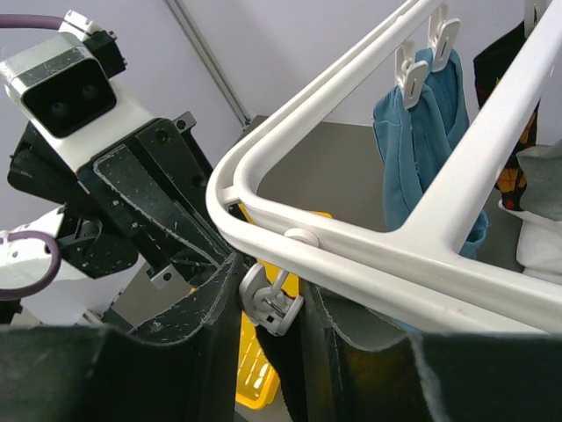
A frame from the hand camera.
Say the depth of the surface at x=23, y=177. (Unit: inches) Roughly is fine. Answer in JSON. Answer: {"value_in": 10}
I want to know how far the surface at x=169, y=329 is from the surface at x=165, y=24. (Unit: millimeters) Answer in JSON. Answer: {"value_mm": 986}
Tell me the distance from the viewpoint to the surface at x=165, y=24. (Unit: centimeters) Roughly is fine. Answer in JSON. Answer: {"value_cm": 87}
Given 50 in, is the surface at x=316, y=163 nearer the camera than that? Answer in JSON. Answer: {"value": true}
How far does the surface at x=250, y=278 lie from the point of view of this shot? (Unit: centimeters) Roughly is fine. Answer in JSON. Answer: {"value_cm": 12}
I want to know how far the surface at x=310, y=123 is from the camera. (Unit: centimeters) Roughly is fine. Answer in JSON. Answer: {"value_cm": 16}
